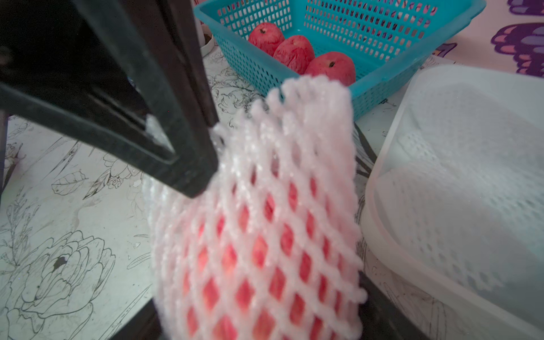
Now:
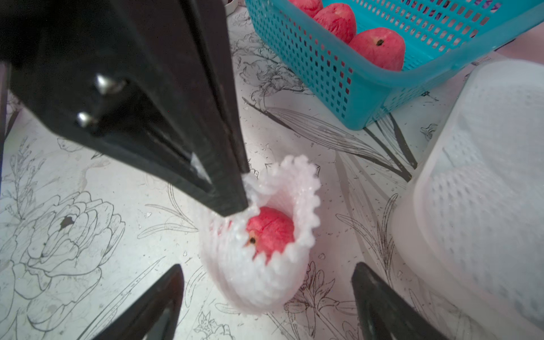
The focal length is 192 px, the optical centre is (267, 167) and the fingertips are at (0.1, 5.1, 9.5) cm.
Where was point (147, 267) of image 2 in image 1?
[136, 295]
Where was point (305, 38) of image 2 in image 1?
[266, 69]
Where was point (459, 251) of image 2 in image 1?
[416, 239]
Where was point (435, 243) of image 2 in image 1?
[391, 234]
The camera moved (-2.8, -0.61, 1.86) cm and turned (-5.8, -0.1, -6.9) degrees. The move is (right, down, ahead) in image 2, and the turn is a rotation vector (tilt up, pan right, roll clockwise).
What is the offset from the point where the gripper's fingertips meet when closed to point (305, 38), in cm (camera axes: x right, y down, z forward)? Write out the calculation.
In image 1: (266, 69)
Lens distortion: small
With the camera's turn undone = (266, 69) rotated by (5.8, 0.1, 6.9) degrees = (280, 44)
Disparity in x = 280 - 305 = -25 px
Pixels from centre = 280 - 267 = 13 px
Depth = (focal length * move right - pixels from centre * move ahead) / disparity = (192 * (-2.8) - 13 * 1.86) / (-25) = (-537.6 - 24.18) / (-25) = -561.78 / (-25) = 22.5 cm
Right of the camera ~ 4.4 cm
Down from the camera ~ -14.1 cm
From the fingertips = (right, down, depth) - fingertips = (4.4, -14.1, 22.5) - (0.1, 5.1, 9.5) = (4.3, -19.2, 13.0) cm
Is that point where the fingertips would close? no
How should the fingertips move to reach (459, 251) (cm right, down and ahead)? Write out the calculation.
In image 1: (416, 239)
Lens distortion: small
With the camera's turn undone = (416, 239) rotated by (5.8, 0.1, 6.9) degrees = (403, 234)
Disparity in x = 403 - 459 = -56 px
Pixels from centre = 403 - 267 = 136 px
Depth = (focal length * move right - pixels from centre * move ahead) / disparity = (192 * (-2.8) - 136 * 1.86) / (-56) = (-537.6 - 252.96) / (-56) = -790.56 / (-56) = 14.1 cm
Right of the camera ~ 14.2 cm
Down from the camera ~ 5.8 cm
From the fingertips = (right, down, depth) - fingertips = (14.2, 5.8, 14.1) - (0.1, 5.1, 9.5) = (14.1, 0.7, 4.6) cm
Is that point where the fingertips would close? no
